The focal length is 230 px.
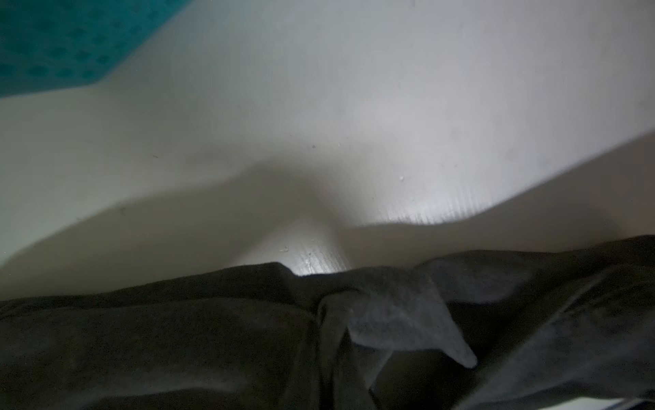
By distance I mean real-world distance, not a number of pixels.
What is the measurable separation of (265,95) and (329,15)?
54mm

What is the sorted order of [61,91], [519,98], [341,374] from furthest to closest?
[519,98]
[61,91]
[341,374]

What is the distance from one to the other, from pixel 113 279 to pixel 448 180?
24.0 cm

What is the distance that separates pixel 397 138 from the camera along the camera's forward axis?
14.7 cm

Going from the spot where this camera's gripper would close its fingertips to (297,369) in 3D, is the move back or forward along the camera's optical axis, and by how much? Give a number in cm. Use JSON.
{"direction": "back", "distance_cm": 2.6}

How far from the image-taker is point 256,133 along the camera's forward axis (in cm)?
14.0

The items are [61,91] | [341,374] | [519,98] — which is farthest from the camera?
[519,98]

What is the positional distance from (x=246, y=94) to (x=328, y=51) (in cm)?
5.3

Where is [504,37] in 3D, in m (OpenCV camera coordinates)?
(0.107, -0.094, 0.138)

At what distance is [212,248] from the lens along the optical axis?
0.519 ft

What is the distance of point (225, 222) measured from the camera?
0.504 ft

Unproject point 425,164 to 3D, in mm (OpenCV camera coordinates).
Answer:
(66, -25, 153)

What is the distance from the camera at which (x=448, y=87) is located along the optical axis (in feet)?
0.464

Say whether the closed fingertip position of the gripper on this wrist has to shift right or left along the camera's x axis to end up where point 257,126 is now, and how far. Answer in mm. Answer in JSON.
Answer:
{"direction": "left", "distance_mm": 41}

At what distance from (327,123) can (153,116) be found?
0.101 m

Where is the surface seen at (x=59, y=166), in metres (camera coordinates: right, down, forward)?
(-0.158, -0.021, 0.135)

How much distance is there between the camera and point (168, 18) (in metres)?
0.120

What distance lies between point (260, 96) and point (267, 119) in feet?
0.041

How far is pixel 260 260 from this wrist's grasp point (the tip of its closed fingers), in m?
0.086

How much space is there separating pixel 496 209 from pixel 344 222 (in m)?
0.111

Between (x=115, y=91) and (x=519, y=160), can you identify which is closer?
(x=115, y=91)

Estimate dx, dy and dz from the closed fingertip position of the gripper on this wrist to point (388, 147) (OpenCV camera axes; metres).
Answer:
(0.040, -0.085, 0.054)

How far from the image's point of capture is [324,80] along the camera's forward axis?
135 mm

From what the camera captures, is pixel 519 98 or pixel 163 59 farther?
pixel 519 98

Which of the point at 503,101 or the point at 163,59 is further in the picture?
the point at 503,101

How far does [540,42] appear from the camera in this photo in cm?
14.0

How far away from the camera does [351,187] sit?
0.504ft
